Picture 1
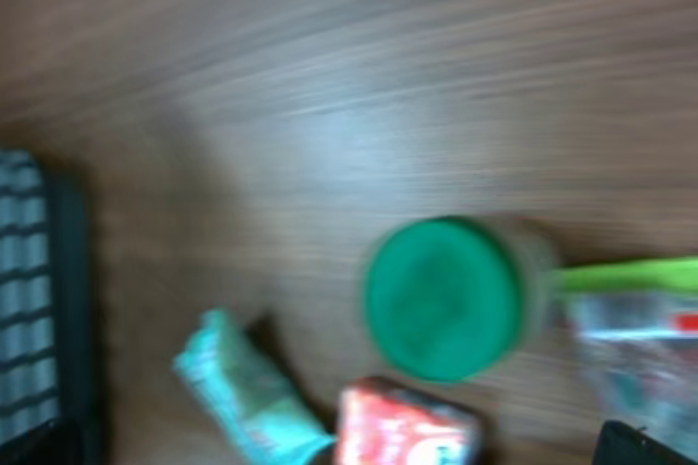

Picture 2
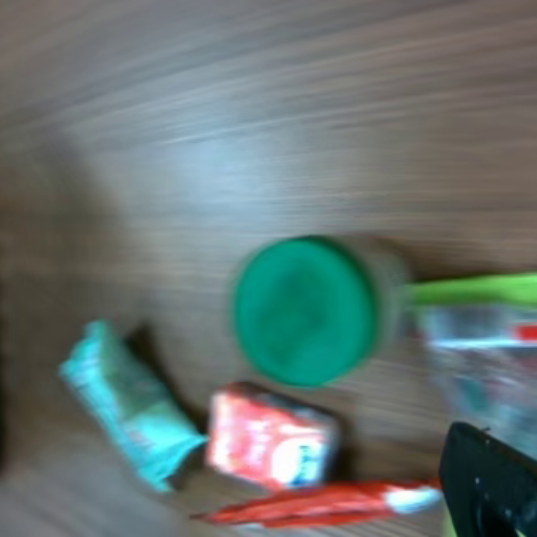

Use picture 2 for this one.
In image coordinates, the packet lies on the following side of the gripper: left.
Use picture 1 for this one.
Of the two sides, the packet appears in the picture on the left.
